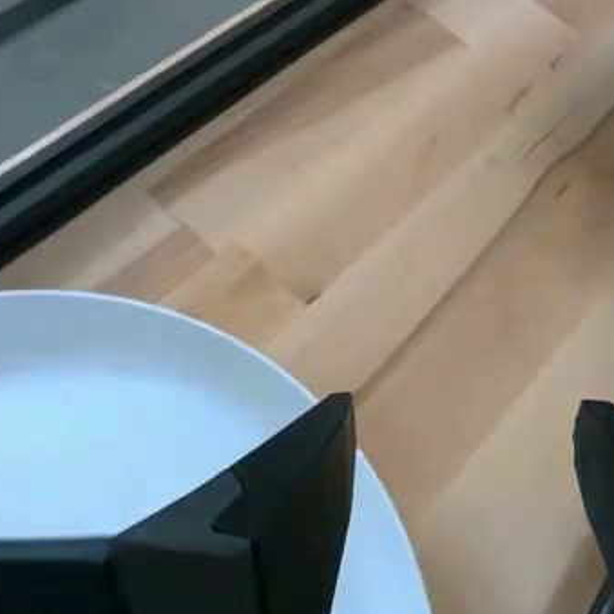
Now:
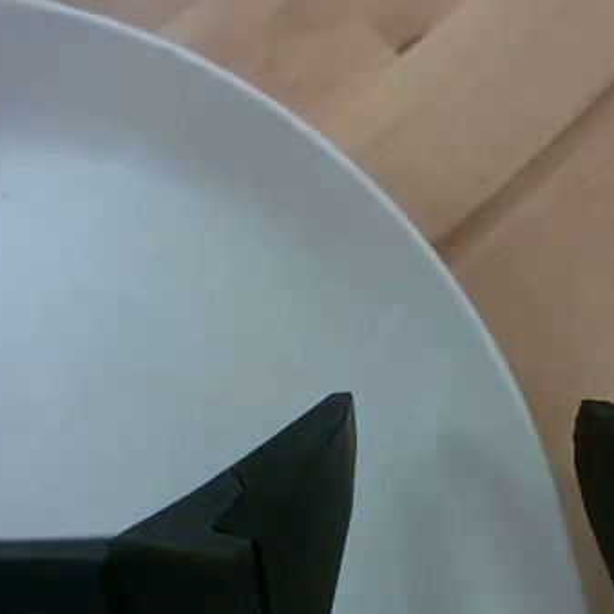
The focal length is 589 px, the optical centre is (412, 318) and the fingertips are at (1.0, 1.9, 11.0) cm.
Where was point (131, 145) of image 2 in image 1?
[132, 364]
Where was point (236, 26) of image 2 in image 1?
[207, 295]
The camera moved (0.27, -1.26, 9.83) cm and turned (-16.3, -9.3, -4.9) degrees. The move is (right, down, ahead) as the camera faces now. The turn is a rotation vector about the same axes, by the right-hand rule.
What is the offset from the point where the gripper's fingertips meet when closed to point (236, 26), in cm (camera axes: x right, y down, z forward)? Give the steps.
Match in image 1: (207, 295)
Lens distortion: small
With the camera's turn undone = (207, 295) rotated by (16.3, 9.3, 4.9) degrees = (311, 111)
Shift in y = 111 − 26 = 85 px
Pixels from centre = 111 − 318 = -207 px
Depth = (focal length × move down − pixels from centre × move ahead) / shift = (589 × (-1.26) − (-207) × 9.83) / 85 = (-742.14 − (-2034.81)) / 85 = 1292.67 / 85 = 15.2 cm
Right of the camera = (x − centre x) × depth / focal length = (236 − 412) × 15.2 / 589 = -4.5 cm
Down from the camera = (y − centre y) × depth / focal length = (26 − 318) × 15.2 / 589 = -7.5 cm
From the fingertips = (right, down, depth) − fingertips = (-4.5, -7.5, 15.2) − (1.0, 1.9, 11.0) = (-5.5, -9.4, 4.2) cm
Between the fingers? no
